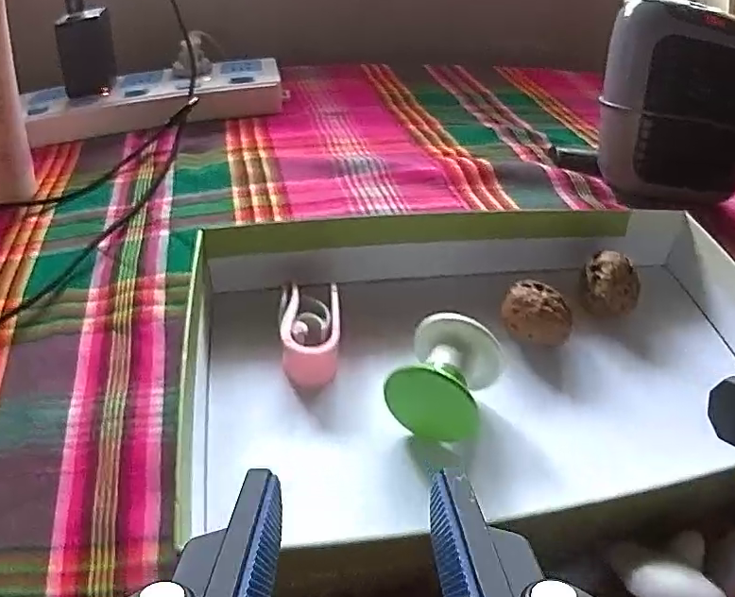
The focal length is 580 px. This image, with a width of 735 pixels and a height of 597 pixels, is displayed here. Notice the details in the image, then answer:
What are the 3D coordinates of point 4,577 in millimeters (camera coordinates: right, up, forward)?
(-118, -88, 146)

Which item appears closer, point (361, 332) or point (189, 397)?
point (189, 397)

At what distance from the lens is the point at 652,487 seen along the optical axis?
5.57 inches

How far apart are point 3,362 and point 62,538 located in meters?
0.098

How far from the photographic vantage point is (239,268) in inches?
9.77

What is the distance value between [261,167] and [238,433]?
7.85 inches

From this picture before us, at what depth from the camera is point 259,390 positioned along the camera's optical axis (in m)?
0.212

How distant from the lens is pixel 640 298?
265mm

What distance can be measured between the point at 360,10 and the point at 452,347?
0.493 metres

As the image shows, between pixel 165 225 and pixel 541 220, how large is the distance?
19.2cm

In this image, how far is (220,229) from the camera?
23.6 cm

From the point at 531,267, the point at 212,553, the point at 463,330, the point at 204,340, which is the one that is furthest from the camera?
the point at 531,267

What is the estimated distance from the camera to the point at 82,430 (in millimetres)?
195

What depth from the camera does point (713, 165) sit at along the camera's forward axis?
12.81 inches

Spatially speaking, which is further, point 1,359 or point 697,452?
point 1,359

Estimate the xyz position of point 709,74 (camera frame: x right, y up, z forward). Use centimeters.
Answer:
(20.8, 14.0, 29.2)

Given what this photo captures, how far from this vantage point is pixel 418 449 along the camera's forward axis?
0.640ft
